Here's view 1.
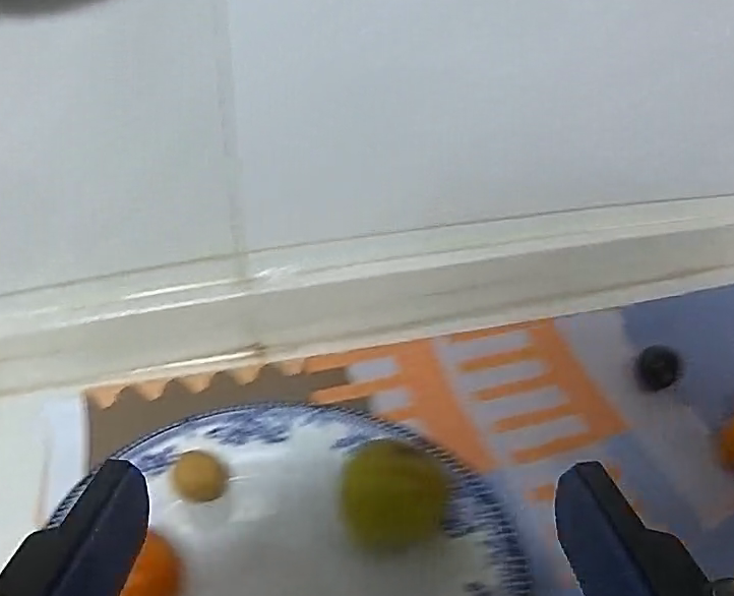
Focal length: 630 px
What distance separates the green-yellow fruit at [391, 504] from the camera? 24.6 cm
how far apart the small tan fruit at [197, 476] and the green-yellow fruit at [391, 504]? 9.6 cm
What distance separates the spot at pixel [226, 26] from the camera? 28.9 cm
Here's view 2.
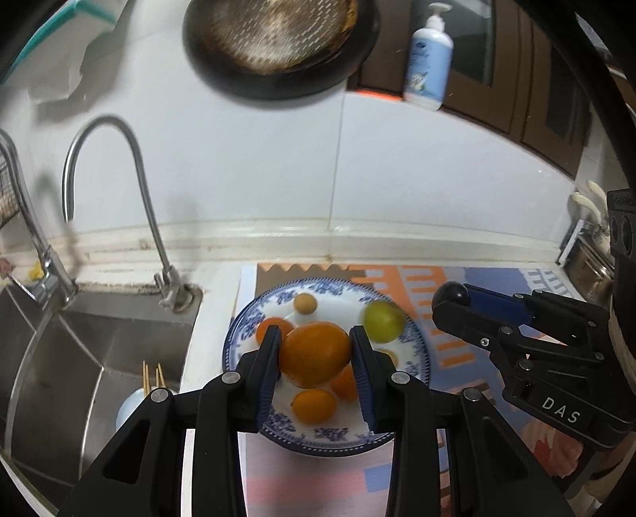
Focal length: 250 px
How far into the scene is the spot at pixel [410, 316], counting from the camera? 29.9 cm
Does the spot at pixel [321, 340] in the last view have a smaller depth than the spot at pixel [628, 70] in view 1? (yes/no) Yes
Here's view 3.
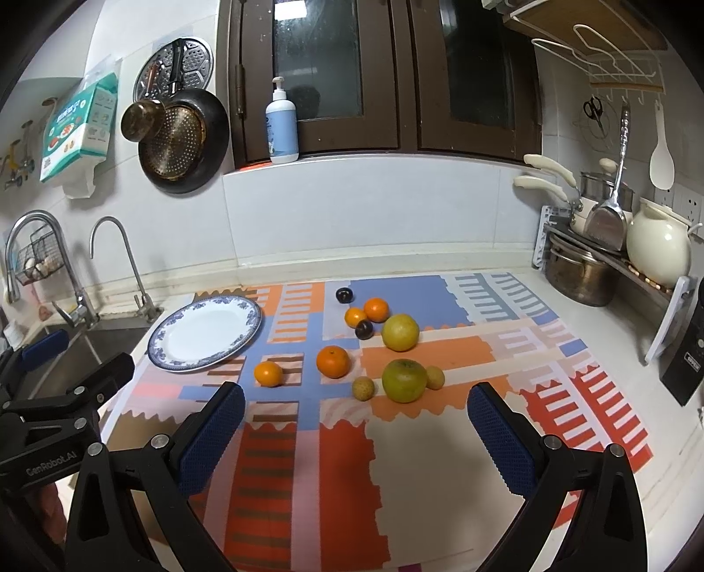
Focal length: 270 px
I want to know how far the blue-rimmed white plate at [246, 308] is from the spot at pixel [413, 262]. 35.0 cm
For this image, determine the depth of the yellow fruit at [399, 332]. 34.5 cm
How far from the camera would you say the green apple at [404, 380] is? 26.9 cm
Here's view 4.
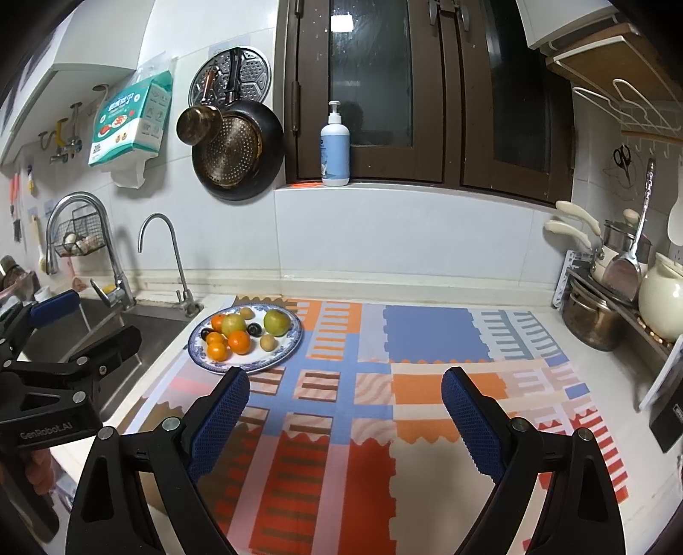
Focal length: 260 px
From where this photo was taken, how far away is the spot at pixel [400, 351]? 43.2 cm
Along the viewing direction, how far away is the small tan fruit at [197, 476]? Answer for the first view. 27.9 cm
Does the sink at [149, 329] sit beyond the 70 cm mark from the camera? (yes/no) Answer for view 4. No
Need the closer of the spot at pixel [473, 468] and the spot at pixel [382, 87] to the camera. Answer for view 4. The spot at pixel [473, 468]
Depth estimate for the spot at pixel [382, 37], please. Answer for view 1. 31.6 cm
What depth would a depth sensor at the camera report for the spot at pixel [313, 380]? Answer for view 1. 35.6 cm
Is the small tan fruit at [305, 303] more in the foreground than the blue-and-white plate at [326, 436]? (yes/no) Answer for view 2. No
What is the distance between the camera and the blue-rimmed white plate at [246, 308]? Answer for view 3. 46.3 cm
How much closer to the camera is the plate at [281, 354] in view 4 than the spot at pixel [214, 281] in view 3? 14.5 cm
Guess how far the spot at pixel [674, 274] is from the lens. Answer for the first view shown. 46.0 cm
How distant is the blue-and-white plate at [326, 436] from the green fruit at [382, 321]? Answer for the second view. 12.6 cm
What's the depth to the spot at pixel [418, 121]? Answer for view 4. 47.6 cm
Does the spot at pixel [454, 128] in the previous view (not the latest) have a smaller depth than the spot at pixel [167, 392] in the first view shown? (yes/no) No
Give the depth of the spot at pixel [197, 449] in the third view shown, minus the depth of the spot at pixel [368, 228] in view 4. -47.1 cm
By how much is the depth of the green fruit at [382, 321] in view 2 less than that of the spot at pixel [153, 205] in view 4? 29.7 cm
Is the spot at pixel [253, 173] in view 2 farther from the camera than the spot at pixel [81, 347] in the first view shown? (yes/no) No
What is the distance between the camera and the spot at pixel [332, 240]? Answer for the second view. 36.4 cm
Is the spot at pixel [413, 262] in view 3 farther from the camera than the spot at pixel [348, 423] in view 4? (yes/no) Yes
